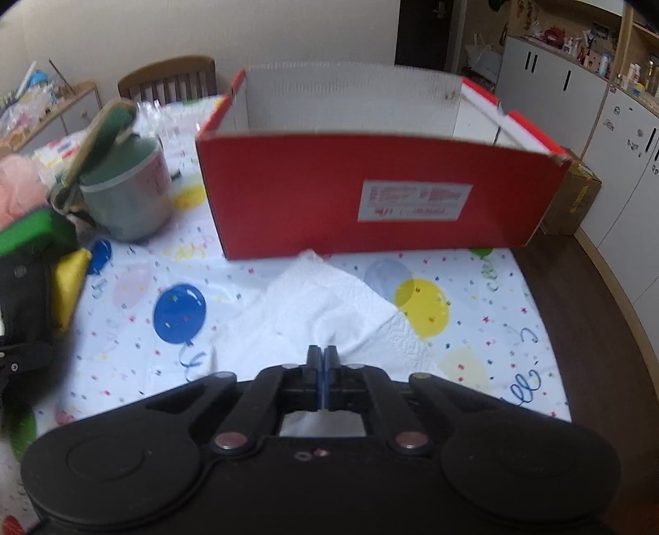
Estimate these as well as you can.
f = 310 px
Q1. Pick the farther one: the surface at (356, 397) or the surface at (342, 179).
A1. the surface at (342, 179)

Q2. The surface at (248, 66) — depth?
A2. 0.967 m

Q3. is the surface at (405, 341) closer than 0.4 m to the camera
A3. yes

Q4. For this image, determine the depth of the surface at (446, 40).
A4. 2.042 m

